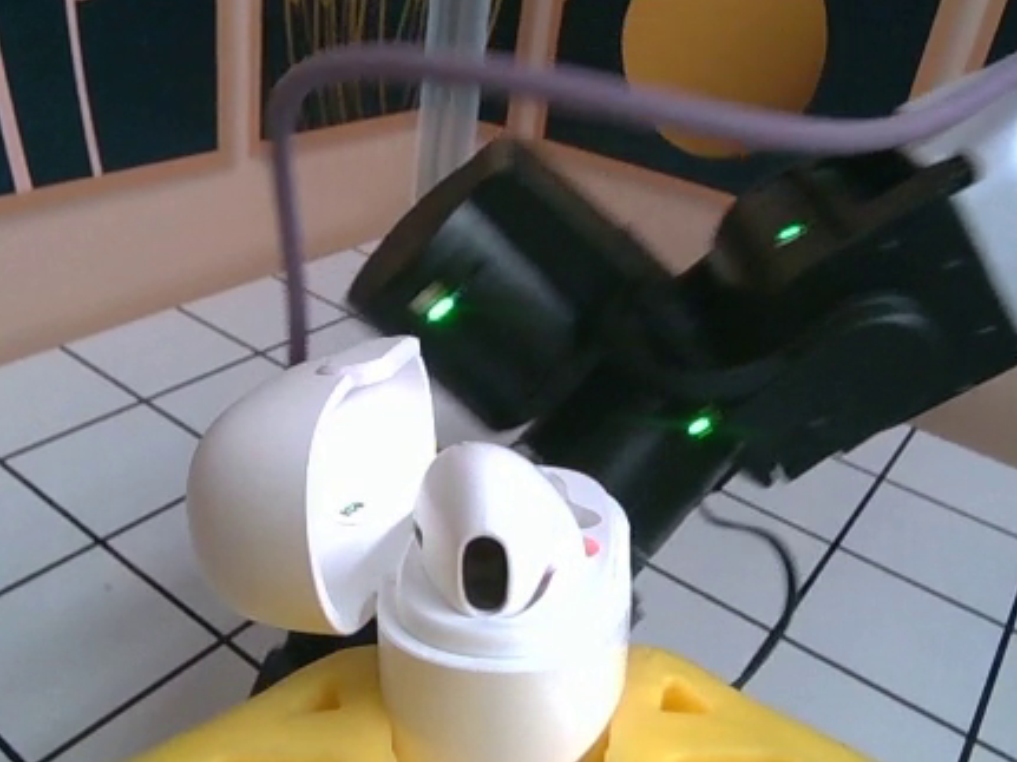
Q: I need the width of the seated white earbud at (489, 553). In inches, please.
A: approximately 0.5 inches
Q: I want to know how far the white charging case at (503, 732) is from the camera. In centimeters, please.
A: approximately 7.2 centimeters
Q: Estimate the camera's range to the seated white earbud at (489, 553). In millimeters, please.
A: approximately 72 millimeters
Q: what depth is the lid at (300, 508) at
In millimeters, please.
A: approximately 71 millimeters
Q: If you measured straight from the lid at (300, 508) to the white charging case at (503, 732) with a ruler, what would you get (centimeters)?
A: approximately 2.3 centimeters
